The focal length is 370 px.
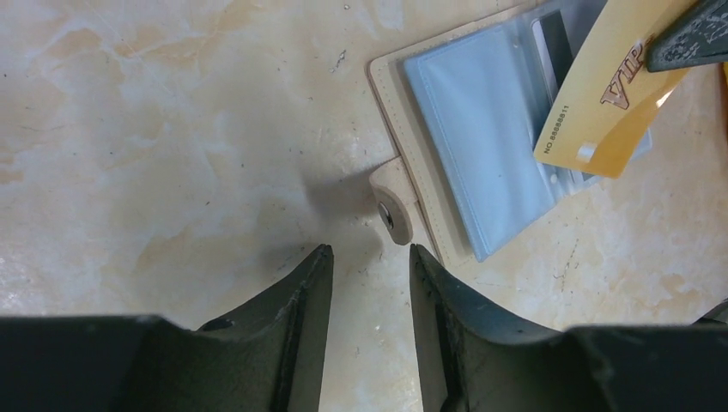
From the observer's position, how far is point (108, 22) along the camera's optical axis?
0.117 m

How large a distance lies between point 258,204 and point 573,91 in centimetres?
15.2

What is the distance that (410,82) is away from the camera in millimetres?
155

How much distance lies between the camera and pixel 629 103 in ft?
0.582

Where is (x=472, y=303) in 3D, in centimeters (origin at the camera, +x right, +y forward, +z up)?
(2.4, 8.7, -2.3)

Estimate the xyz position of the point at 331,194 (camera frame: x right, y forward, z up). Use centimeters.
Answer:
(-1.6, 15.3, 0.5)

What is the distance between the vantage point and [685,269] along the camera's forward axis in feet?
0.873

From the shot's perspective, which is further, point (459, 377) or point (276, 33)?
point (276, 33)

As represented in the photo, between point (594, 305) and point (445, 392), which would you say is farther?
point (594, 305)

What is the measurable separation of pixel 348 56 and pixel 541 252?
14.6 centimetres

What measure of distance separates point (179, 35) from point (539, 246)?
0.637 ft

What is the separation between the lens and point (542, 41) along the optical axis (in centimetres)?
17.7

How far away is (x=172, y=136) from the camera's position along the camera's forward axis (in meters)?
0.127

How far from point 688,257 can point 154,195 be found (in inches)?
13.30

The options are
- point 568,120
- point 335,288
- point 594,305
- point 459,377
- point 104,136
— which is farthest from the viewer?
point 594,305

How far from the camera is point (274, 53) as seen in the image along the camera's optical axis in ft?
0.453

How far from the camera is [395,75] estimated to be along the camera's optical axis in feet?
0.521

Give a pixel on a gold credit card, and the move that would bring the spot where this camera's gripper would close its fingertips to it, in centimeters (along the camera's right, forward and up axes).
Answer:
[600,112], offset (11.2, 2.9, 6.4)
